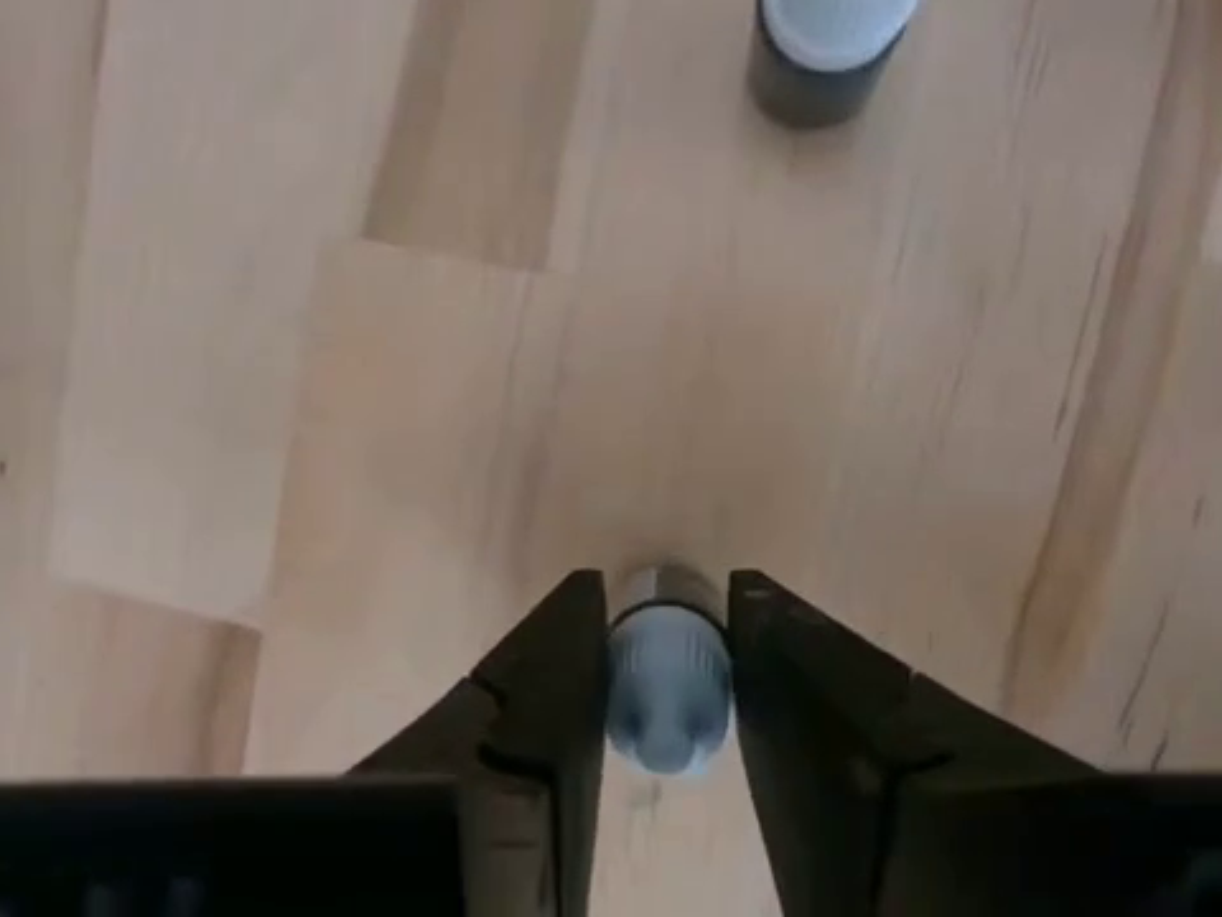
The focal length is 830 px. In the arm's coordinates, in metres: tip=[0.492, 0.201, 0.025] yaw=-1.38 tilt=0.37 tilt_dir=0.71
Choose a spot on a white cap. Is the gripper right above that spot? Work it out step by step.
White cap: at (815, 47)
Going straight down, the gripper lands at: (673, 601)
Error right in the image ≈ 0.017 m
Error up in the image ≈ 0.068 m
Image right, in the arm's axes = (cos(yaw), sin(yaw)) = (cos(-1.38), sin(-1.38)) = (0.190, -0.982)
Image up, in the arm's axes = (-sin(yaw), cos(yaw)) = (0.982, 0.190)
Move = error right × image right + error up × image up = 0.017 × (0.190, -0.982) + 0.068 × (0.982, 0.190) = (0.070, -0.004) m
Goal = tip + move = (0.492, 0.201) + (0.070, -0.004) = (0.562, 0.197) m
Length of the move = √(0.070² + (-0.004)²) = 0.070 m
Lined up (within 0.02 m)? 0.070 ≥ 0.02, so no
